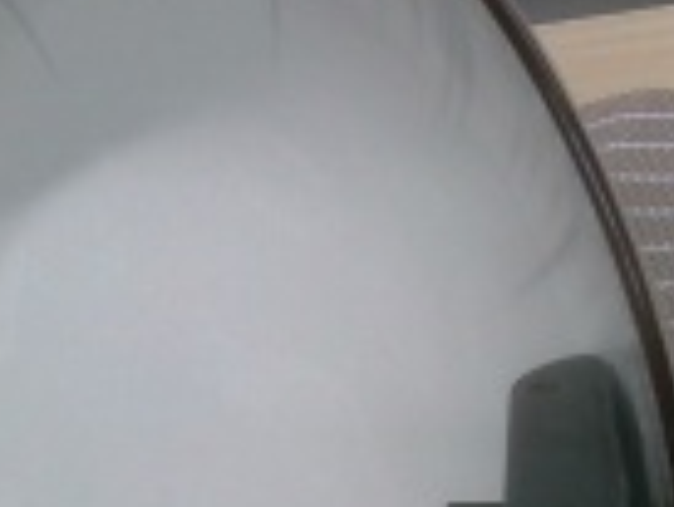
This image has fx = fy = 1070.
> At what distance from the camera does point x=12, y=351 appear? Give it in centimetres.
19.8 cm.
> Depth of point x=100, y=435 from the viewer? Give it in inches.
7.5 in.
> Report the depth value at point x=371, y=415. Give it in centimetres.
16.1 cm.
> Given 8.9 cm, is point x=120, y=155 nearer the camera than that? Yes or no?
No.
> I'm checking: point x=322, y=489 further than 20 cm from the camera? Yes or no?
No.
